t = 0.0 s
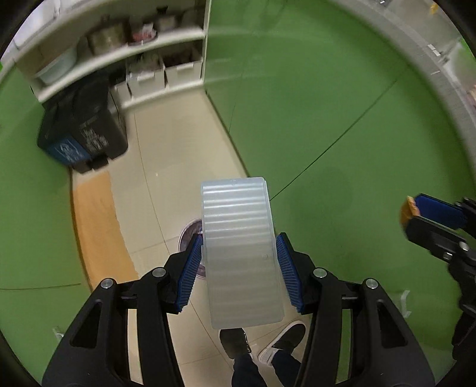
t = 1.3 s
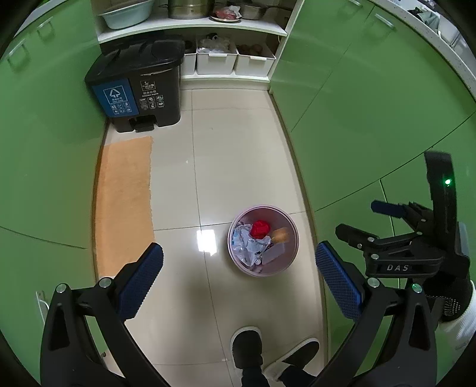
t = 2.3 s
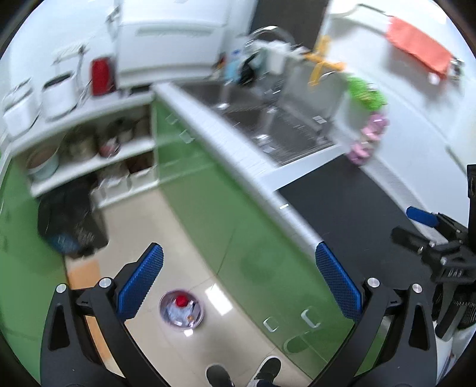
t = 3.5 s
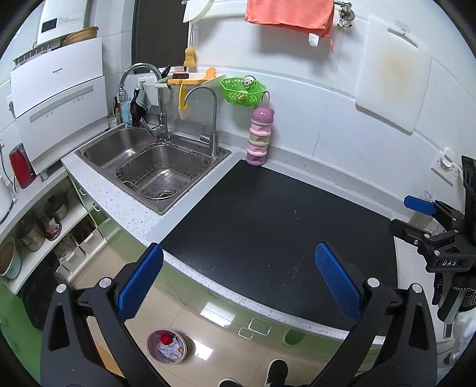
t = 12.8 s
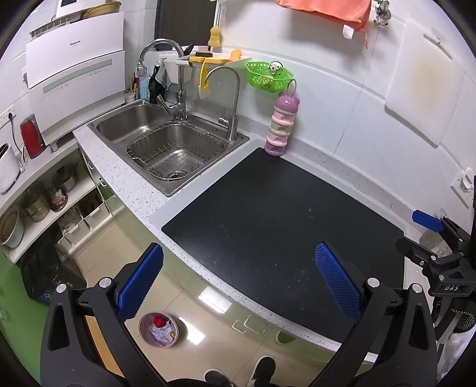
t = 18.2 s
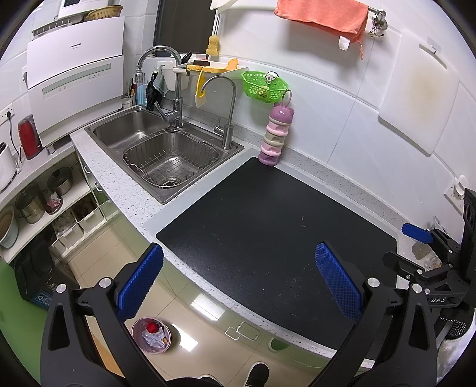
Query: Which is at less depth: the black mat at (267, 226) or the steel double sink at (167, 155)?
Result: the black mat
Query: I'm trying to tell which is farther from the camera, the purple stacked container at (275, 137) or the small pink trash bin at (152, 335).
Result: the small pink trash bin
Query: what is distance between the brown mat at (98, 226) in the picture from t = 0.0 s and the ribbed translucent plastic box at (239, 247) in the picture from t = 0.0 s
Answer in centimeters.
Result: ~89.2cm
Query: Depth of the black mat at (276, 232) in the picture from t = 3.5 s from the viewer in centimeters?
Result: ~45.8cm
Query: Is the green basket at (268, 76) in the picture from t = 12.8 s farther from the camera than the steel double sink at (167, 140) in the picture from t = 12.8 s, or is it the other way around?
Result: the steel double sink
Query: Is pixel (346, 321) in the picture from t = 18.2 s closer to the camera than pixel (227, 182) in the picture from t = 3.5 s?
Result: yes
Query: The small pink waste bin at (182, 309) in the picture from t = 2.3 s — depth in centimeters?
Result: ~77.3cm
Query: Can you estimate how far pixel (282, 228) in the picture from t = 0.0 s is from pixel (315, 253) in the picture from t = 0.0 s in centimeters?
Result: ~19.2cm
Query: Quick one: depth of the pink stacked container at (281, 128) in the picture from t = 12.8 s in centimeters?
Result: ~55.6cm
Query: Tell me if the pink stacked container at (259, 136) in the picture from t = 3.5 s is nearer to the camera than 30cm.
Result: no
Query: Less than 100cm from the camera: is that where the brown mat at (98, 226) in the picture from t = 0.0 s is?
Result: yes
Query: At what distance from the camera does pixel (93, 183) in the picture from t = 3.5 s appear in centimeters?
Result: ~52.2cm
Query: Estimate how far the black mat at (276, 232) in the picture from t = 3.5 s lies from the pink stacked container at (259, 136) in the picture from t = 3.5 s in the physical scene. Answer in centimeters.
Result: ~32.8cm
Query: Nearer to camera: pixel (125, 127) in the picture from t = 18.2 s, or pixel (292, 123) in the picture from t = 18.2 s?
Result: pixel (292, 123) in the picture from t = 18.2 s
